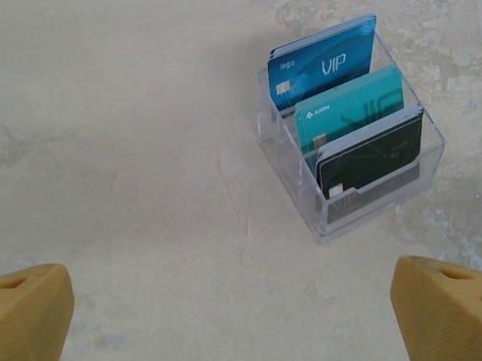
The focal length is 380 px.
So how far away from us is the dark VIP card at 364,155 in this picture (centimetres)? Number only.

25.5

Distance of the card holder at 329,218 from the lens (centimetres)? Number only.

25.5

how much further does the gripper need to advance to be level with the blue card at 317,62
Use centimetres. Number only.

19.7

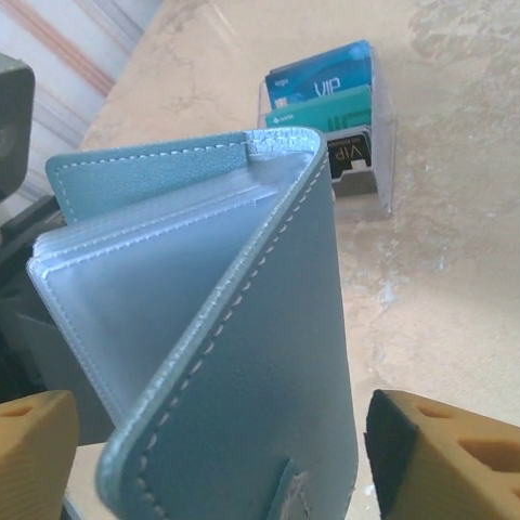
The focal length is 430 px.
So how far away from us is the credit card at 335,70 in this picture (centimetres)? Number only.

34.2

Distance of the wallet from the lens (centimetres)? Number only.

9.4

